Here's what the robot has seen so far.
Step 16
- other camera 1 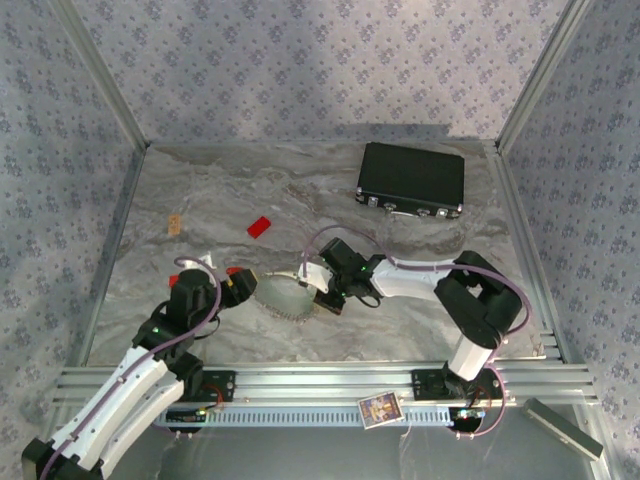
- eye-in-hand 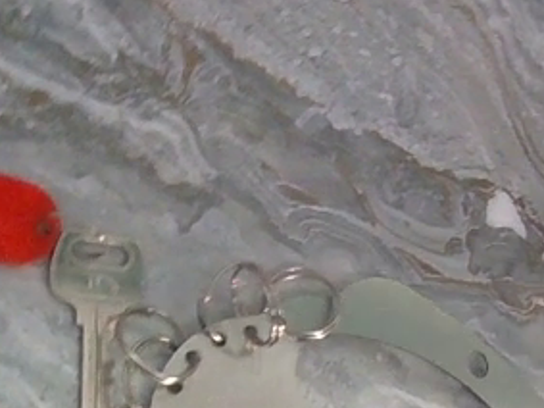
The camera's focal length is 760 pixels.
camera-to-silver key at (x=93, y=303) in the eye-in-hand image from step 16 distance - 19.9 cm.
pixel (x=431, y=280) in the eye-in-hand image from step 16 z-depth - 25.7 cm.
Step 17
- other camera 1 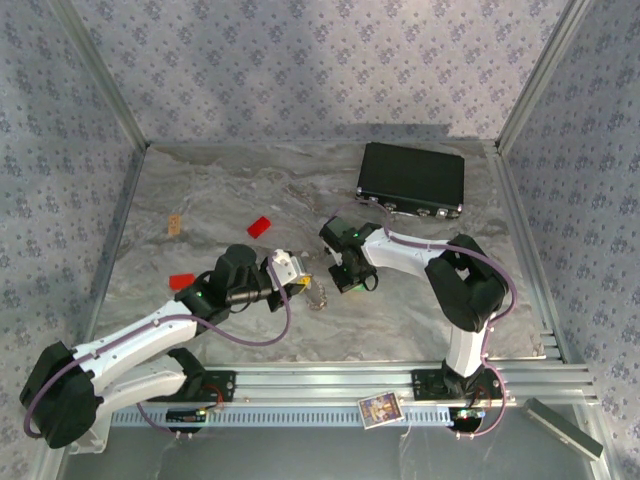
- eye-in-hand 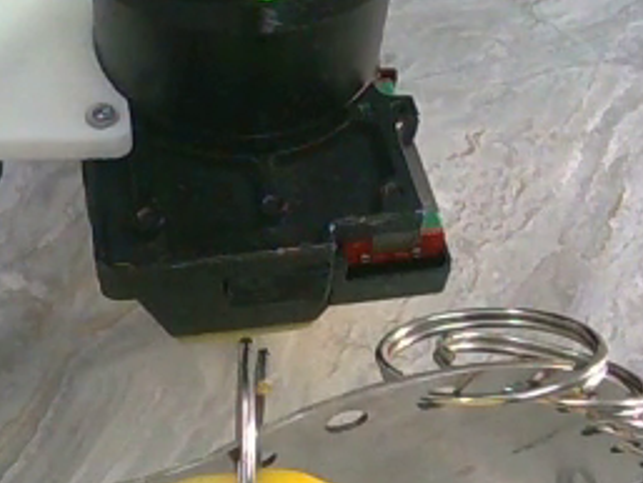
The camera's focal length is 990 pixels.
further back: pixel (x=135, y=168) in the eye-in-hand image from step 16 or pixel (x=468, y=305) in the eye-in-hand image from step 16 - Pixel (x=468, y=305) in the eye-in-hand image from step 16.
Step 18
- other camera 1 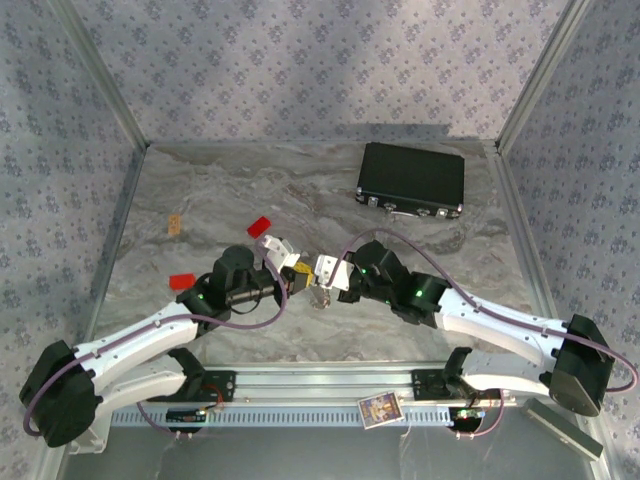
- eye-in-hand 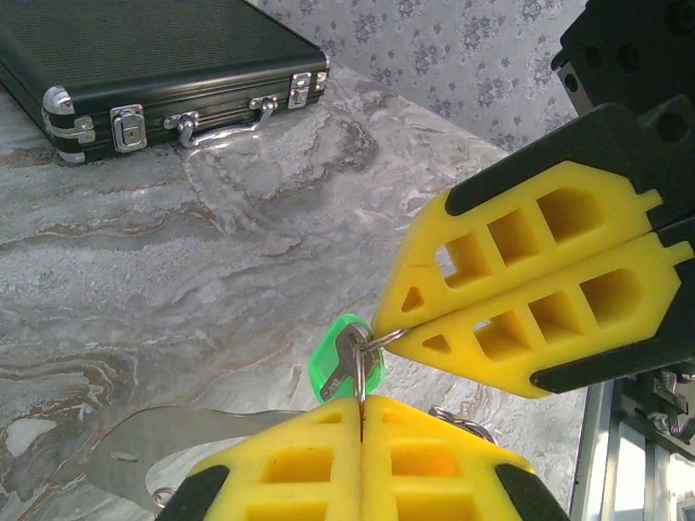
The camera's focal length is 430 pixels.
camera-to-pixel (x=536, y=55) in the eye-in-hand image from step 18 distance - 59.0 cm.
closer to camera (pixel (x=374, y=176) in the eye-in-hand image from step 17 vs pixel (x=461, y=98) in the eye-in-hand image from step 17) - Pixel (x=374, y=176) in the eye-in-hand image from step 17.
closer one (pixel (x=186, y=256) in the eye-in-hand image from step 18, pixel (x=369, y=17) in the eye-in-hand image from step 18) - Pixel (x=186, y=256) in the eye-in-hand image from step 18.
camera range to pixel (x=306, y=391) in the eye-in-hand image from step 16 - 21.9 cm.
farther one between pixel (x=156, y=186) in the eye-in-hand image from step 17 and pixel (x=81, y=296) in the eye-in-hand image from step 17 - Pixel (x=81, y=296) in the eye-in-hand image from step 17.
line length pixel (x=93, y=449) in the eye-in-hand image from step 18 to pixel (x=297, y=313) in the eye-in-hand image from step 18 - 15.1 cm.
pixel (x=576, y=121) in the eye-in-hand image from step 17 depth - 31.9 cm.
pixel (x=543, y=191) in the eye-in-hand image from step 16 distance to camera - 30.5 cm.
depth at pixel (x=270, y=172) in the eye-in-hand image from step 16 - 24.0 cm.
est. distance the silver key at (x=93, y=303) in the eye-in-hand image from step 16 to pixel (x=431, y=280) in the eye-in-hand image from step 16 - 11.6 cm.
